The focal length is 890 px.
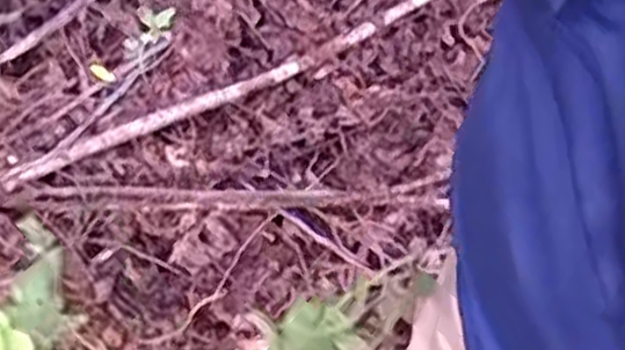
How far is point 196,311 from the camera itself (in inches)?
52.79

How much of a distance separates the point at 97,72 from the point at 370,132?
479 mm

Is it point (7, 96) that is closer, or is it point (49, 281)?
point (49, 281)

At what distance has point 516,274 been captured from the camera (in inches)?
14.85

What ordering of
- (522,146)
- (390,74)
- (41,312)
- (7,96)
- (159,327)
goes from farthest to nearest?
(390,74) → (7,96) → (159,327) → (41,312) → (522,146)

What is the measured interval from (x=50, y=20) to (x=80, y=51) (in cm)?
7.7

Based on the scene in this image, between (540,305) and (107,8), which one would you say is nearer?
(540,305)

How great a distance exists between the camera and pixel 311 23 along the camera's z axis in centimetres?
167.7

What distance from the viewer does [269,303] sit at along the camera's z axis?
1362 millimetres

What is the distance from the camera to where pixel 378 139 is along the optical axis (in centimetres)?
153.3

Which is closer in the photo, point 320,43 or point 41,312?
point 41,312

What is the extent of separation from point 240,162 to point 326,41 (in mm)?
316

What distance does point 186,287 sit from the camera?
1.365m

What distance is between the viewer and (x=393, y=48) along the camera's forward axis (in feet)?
5.396

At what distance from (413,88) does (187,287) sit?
0.540 metres

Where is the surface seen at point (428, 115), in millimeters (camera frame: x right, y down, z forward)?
(199, -102, 1554)

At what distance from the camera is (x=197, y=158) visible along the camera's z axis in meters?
1.471

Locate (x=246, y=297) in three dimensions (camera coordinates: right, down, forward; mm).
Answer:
(-101, 188, 1365)

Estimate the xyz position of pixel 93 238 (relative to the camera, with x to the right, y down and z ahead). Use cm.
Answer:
(-34.3, 9.9, 137.9)

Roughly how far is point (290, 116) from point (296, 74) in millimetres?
98

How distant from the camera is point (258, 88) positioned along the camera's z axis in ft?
5.198

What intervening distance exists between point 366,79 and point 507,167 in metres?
1.245

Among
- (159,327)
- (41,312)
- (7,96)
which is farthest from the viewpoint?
(7,96)
